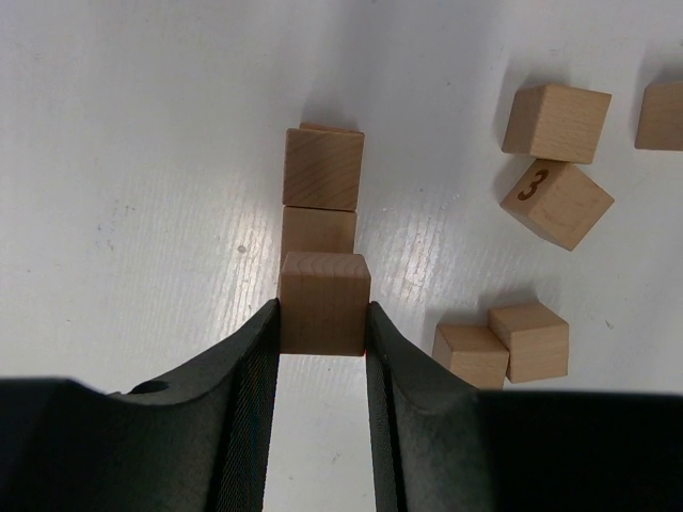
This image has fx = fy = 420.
### Looking at this wrist camera image, in which direction, left or right, would the plain cube seen at (471, 351) have to be shifted to sit in line with the gripper?
left

### When the tan cube seen at (535, 335) is moved to the block seen at (556, 122), is the motion up or down in the image?
up

### Determine whether the tan cube seen at (535, 335) must move left or right to become horizontally centred in the image.
left

### For the gripper to distance itself from the block seen at (556, 122), does it need to move left or right?
left

### with the plain cube seen at (471, 351) as reference, is the block seen at (556, 122) up or down in the image
up

